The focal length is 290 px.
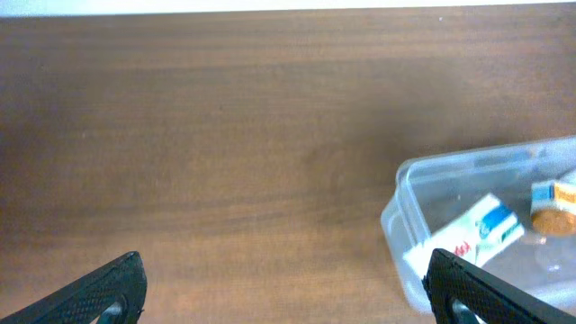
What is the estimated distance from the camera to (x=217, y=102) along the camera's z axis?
43.0 cm

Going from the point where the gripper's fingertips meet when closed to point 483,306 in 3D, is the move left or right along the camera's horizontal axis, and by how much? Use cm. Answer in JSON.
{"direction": "right", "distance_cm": 4.8}

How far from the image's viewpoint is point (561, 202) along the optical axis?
0.32 m

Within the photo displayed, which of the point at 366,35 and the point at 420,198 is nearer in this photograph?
the point at 420,198

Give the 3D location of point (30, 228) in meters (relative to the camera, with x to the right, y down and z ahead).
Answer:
(-0.291, 0.073, 0.325)

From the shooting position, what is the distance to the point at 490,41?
525mm

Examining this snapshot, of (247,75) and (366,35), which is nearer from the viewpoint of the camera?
(247,75)

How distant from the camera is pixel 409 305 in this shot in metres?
0.30

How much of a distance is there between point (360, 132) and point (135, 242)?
0.31m

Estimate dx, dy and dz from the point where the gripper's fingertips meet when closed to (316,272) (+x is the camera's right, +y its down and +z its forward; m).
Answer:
(0.030, 0.083, 0.217)

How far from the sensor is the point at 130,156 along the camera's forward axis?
1.240 feet

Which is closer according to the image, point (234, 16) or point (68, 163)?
point (68, 163)

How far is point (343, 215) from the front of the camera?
1.134 ft

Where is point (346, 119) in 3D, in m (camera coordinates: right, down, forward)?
(0.082, -0.063, 0.421)

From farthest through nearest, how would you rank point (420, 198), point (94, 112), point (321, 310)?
point (94, 112), point (420, 198), point (321, 310)

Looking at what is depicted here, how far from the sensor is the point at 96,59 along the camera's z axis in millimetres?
466

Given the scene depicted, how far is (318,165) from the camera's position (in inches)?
14.95

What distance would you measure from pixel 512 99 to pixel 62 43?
0.74 meters

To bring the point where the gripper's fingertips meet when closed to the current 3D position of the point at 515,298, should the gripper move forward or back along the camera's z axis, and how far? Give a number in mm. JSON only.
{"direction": "back", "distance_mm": 32}

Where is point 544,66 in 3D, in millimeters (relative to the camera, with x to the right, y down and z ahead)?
(439, -166, 495)

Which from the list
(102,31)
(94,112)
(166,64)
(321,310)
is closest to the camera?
(321,310)

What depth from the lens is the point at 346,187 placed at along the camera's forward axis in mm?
365

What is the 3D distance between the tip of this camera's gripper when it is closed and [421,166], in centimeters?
21.9

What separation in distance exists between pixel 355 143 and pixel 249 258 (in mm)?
204

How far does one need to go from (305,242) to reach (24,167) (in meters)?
0.36

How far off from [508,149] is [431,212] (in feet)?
0.36

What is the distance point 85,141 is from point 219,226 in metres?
0.22
